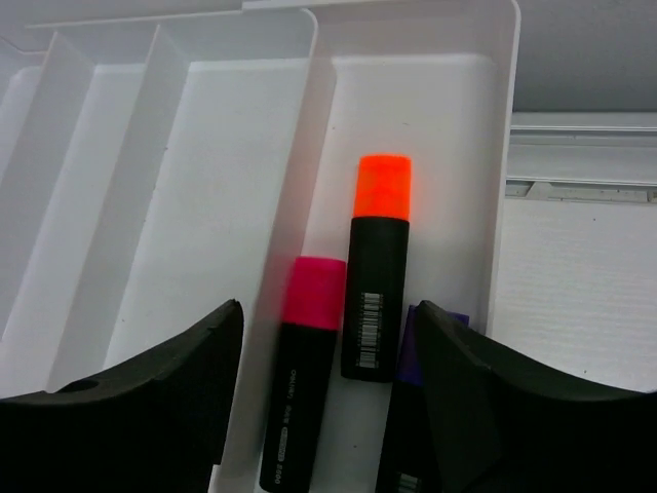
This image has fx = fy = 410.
The orange highlighter at column 380, row 223 has a width of 2.5 cm.
At full length, the orange highlighter at column 380, row 223 measures close to 10.2 cm.
The nearer to the camera, of the orange highlighter at column 380, row 223 and the purple-capped black highlighter at column 407, row 464, is the purple-capped black highlighter.
